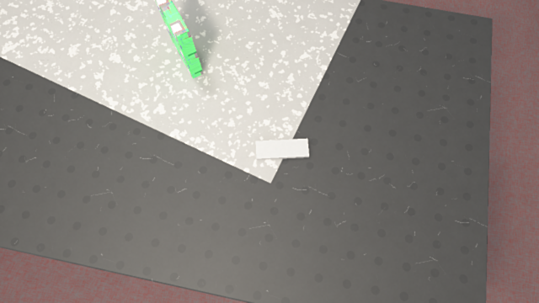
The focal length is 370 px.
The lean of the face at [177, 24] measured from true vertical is 89 deg.
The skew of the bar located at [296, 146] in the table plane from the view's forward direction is 87 deg.
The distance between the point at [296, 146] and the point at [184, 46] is 227 mm.
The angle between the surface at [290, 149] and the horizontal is 0 deg.
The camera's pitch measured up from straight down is 18 deg.
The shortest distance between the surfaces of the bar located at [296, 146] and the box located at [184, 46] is 154 mm.
